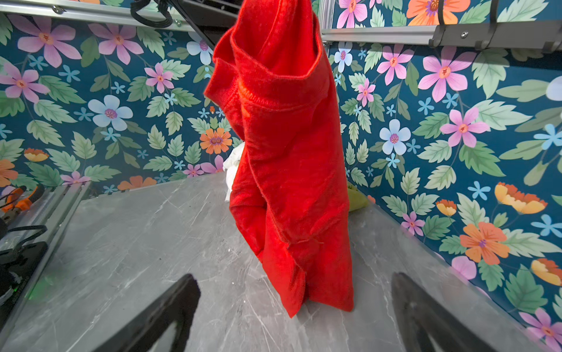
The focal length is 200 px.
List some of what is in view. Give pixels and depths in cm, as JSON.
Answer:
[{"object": "cloth", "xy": [291, 152], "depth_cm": 16.4}]

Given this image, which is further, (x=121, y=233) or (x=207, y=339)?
(x=121, y=233)

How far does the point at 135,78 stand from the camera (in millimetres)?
515

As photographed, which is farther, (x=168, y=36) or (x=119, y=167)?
(x=119, y=167)

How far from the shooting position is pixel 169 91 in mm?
563

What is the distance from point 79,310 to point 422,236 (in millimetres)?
682

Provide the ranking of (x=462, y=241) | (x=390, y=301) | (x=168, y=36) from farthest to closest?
(x=168, y=36) → (x=462, y=241) → (x=390, y=301)

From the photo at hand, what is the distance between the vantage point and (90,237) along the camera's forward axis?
1.370ft

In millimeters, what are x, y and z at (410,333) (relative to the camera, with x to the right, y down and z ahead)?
(46, 61, 78)

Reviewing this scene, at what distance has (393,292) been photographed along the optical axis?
9.1 centimetres

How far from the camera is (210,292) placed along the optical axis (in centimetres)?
34.1

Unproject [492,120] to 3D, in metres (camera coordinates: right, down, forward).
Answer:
(0.351, -0.081, 0.347)

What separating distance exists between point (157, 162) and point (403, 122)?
72.8 centimetres

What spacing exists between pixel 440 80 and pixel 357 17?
0.30 m

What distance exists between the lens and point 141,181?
0.63 meters

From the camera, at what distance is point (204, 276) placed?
0.36 metres

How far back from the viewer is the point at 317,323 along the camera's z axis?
31.6cm

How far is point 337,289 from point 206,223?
0.33 metres
